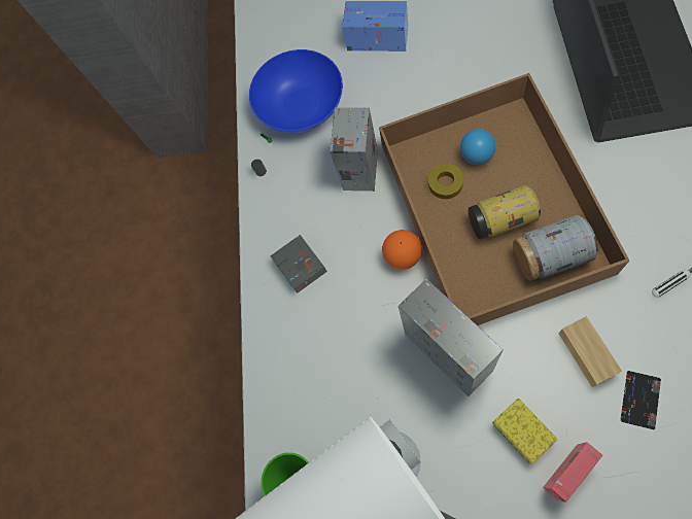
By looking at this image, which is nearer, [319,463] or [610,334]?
[319,463]

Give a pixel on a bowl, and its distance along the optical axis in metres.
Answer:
(296,91), 1.293 metres

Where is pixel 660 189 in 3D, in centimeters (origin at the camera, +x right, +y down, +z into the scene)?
(57.5, -12.7, 111.2)

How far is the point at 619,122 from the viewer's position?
1155mm

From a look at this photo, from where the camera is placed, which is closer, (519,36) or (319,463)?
(319,463)

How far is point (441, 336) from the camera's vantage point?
887mm

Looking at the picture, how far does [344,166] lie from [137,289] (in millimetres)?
1331

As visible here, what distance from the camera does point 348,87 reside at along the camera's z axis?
1.282m

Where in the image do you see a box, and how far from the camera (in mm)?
(354, 148), 1054 mm

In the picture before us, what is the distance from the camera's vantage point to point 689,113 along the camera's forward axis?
114.0 centimetres

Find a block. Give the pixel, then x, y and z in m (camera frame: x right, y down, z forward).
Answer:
(589, 351), at (0.399, 0.151, 1.001)

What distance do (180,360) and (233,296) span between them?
27.4 centimetres

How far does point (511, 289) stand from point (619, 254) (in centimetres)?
18.8

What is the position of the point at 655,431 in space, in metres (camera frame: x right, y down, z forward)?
(0.498, 0.278, 0.980)

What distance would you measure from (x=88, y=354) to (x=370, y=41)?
1.483 m

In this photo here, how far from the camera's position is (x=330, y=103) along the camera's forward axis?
1259mm

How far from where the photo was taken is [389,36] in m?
1.253

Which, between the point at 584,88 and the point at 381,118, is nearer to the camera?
the point at 584,88

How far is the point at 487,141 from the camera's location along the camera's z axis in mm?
1123

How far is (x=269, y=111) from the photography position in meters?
1.269

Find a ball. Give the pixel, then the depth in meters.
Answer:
[478,146], 1.122 meters
